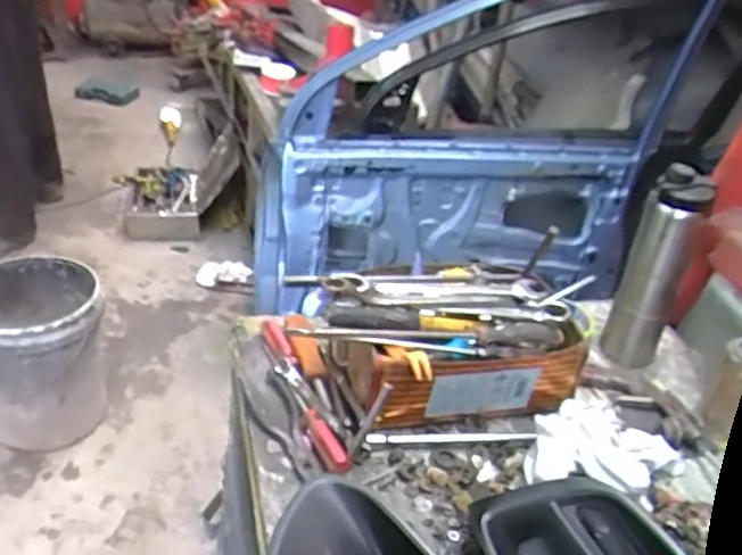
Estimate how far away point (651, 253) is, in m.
0.809
